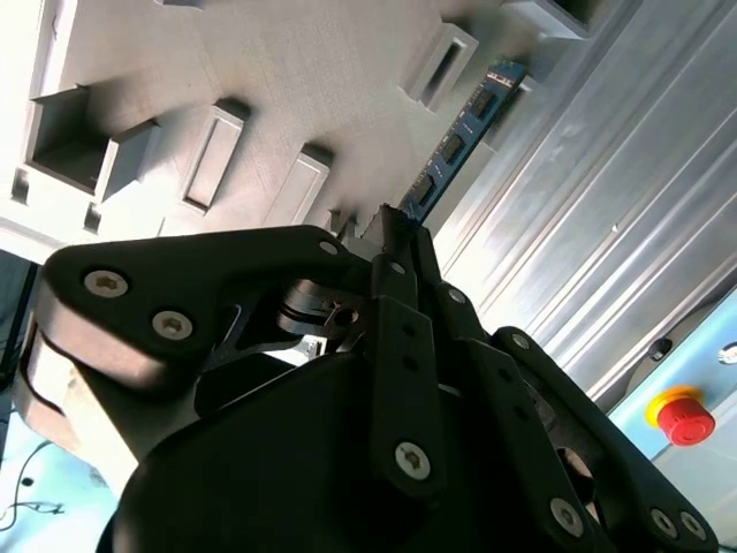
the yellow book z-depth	not in this picture
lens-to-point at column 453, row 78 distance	20 cm
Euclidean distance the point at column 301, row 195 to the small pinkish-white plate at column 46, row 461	not in the image
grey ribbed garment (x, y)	not in the image
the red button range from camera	27 cm
